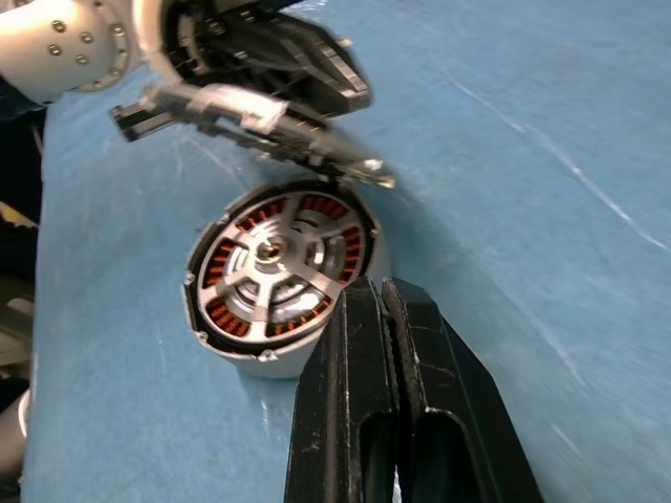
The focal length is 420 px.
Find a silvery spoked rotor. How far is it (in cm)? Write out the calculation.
Pixel: (274, 274)
Edge pixels: (217, 352), (328, 188)
Size in pixels = sqrt((328 - 217)^2 + (352 - 188)^2) = 198 px
True size: about 8.4 cm
Distance from the camera = focal length * true size / size in pixels = 420 * 8.4 / 198 = 17.8 cm
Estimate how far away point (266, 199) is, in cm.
19.8
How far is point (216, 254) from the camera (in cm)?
19.0
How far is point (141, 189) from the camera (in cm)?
29.8
